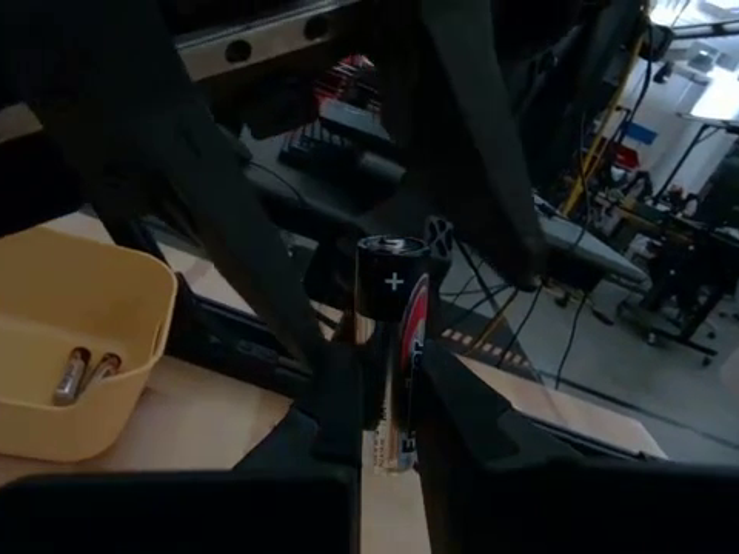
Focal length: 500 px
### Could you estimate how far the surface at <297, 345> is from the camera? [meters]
Depth: 0.084 m.

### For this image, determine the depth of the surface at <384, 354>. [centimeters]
Around 9.6 cm.

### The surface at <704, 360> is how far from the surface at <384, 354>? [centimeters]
approx 505.6 cm

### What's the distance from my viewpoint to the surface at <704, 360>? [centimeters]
About 430.6 cm from the camera.

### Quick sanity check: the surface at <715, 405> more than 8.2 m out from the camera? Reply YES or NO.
NO

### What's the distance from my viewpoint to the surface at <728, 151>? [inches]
Roughly 169.6 in.

